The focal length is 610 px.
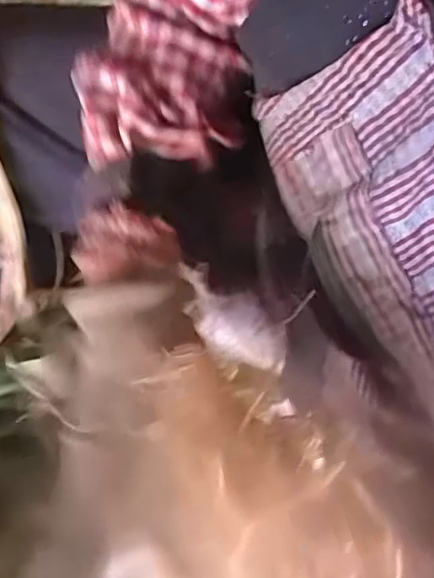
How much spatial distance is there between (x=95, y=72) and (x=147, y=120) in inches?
1.50

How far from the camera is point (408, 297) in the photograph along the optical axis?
0.24 m

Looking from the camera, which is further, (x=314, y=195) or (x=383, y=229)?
(x=314, y=195)

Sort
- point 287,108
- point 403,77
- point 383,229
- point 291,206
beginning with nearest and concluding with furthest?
point 403,77, point 383,229, point 287,108, point 291,206

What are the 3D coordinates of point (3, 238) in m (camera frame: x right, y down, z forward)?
(-0.168, -0.040, 0.475)

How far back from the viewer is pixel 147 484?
0.868 ft

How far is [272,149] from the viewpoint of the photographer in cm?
28.2

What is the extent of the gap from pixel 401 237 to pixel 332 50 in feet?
0.25

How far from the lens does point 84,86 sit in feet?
0.98

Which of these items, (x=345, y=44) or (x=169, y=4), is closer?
(x=345, y=44)

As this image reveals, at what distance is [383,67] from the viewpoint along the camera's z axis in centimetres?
21.1

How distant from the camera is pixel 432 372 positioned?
0.816ft

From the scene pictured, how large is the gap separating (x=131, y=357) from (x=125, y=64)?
146 millimetres

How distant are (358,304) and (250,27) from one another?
0.416ft

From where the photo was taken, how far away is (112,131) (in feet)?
0.98

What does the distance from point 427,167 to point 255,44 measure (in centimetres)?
9.6

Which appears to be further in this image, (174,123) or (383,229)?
(174,123)

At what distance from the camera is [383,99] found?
0.22m

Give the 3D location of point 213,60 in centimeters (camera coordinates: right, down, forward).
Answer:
(-0.2, -12.1, 31.0)

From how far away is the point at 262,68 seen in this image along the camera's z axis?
0.852ft

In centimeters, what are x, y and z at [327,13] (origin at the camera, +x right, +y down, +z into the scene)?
(4.1, -10.1, 21.4)

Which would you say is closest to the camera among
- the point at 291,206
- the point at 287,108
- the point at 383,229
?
the point at 383,229

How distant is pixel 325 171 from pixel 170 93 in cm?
9.7
